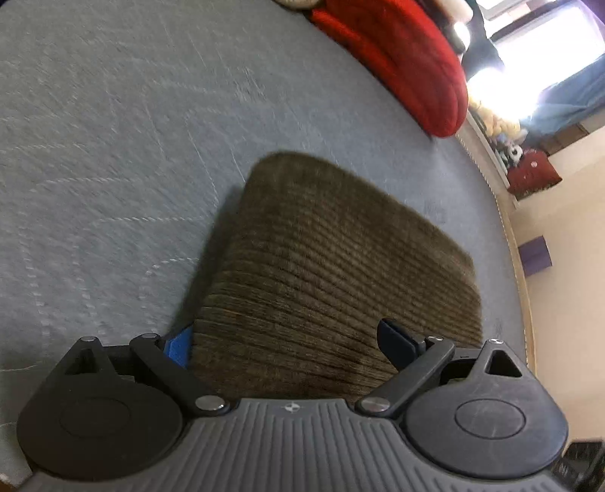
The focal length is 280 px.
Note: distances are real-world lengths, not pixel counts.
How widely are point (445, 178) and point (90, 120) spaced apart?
0.85 m

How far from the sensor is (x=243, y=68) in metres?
0.31

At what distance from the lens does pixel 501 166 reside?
1373 mm

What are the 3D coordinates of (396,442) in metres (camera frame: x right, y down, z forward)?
(0.021, 0.040, 0.047)

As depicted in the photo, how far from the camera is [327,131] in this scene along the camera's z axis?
380 millimetres

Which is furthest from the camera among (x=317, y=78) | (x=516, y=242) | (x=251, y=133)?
(x=516, y=242)

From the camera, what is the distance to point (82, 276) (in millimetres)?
132

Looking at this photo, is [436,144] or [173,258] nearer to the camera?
[173,258]

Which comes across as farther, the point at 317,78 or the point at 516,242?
the point at 516,242

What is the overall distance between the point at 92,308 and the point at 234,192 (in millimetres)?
145

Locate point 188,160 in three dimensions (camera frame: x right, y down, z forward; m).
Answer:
(-0.087, -0.075, 0.211)

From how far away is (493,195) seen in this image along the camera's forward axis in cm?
144.5

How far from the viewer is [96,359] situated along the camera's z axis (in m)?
0.07

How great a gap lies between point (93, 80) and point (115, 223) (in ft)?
0.50

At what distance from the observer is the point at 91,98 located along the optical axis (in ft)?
0.55

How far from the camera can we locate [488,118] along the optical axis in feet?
4.27

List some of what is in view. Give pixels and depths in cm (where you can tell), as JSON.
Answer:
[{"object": "brown corduroy pants", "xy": [325, 273]}, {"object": "grey quilted mattress", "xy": [114, 151], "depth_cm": 17.0}]

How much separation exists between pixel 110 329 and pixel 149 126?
0.535ft
